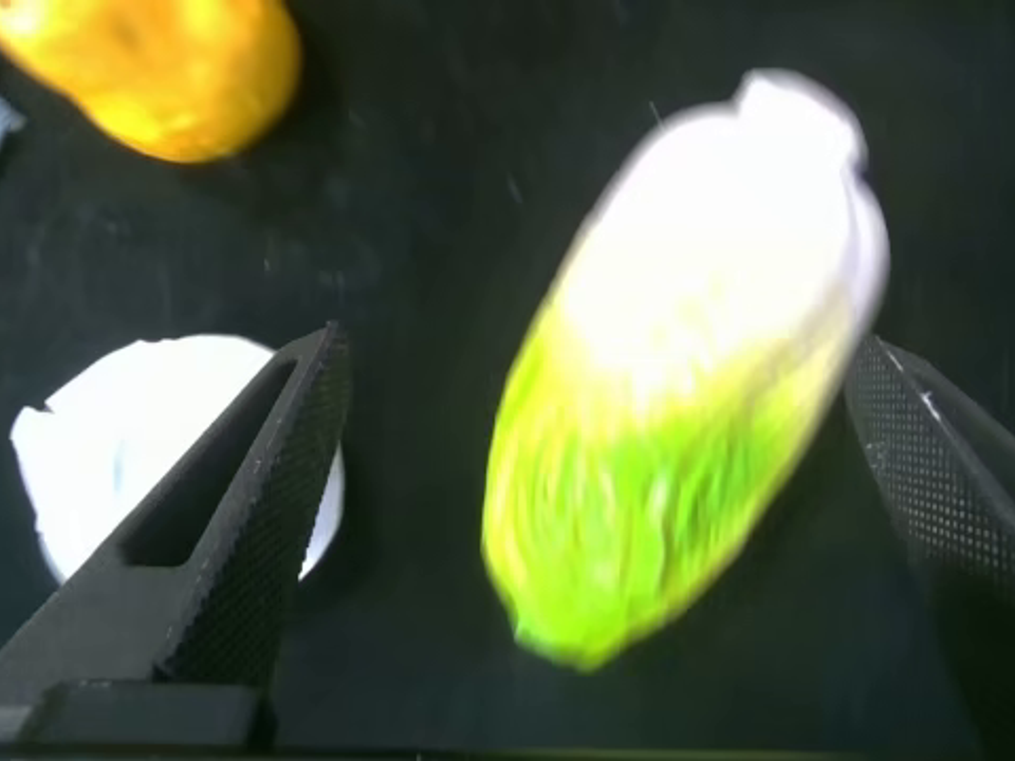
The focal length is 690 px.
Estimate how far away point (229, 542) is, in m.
0.081
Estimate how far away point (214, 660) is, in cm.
7.8
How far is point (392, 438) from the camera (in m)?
0.253
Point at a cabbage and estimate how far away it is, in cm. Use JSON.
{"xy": [690, 362], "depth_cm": 17.7}
